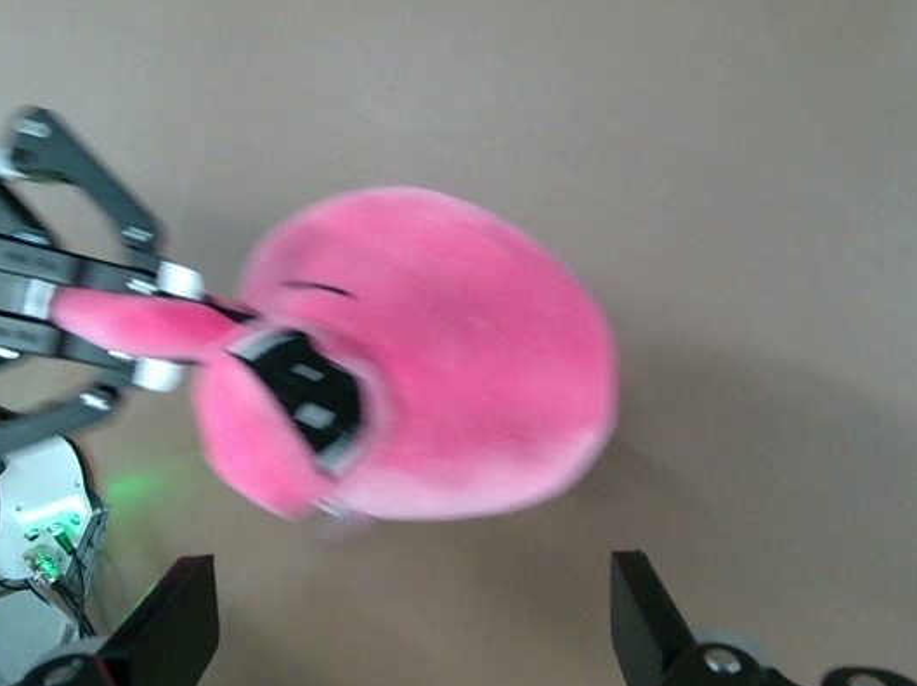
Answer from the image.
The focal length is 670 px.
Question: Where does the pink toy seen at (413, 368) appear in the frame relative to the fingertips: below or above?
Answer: The pink toy seen at (413, 368) appears above the fingertips in the frame.

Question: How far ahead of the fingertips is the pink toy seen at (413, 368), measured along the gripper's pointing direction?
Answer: 94 millimeters in the pointing direction.

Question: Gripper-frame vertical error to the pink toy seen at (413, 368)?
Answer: Go 31 millimeters up.

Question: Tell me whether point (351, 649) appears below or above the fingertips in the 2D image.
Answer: Point (351, 649) appears below the fingertips in the 2D image.

